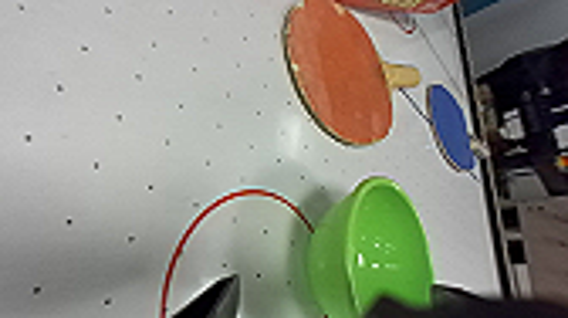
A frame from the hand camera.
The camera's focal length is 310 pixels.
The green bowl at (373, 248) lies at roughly 238 millimeters from the camera.
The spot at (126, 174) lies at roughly 142 millimeters from the camera.
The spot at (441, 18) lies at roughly 700 millimeters from the camera.
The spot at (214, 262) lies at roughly 163 millimeters from the camera.
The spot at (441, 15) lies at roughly 709 millimeters from the camera.
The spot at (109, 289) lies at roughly 127 millimeters from the camera.
